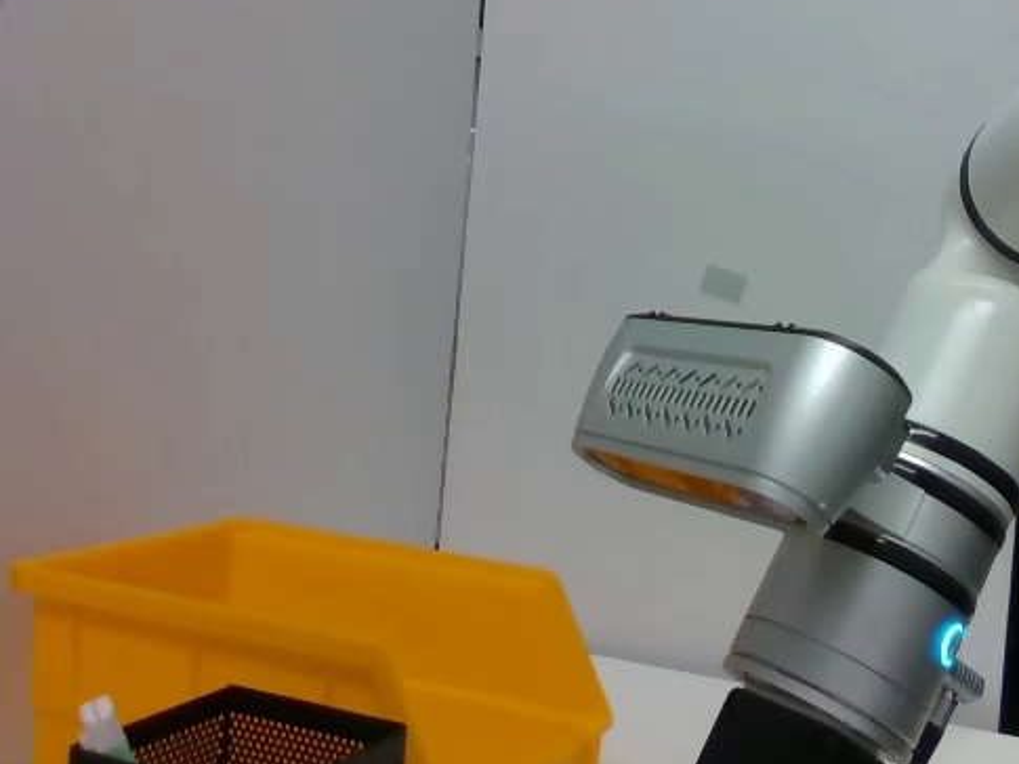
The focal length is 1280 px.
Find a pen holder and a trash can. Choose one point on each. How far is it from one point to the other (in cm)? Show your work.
Pen holder: pixel (234, 754), depth ≈ 43.3 cm
Trash can: pixel (295, 637), depth ≈ 47.5 cm
Offset in the image plane ≈ 3.0 cm
Depth offset = 47.5 − 43.3 = 4.2 cm
Distance = √(offset in the image plane² + depth offset²) = √(3.0² + 4.2²) = 5.2 cm
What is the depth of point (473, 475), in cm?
92.0
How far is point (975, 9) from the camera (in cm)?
82.2
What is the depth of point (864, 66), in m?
0.841
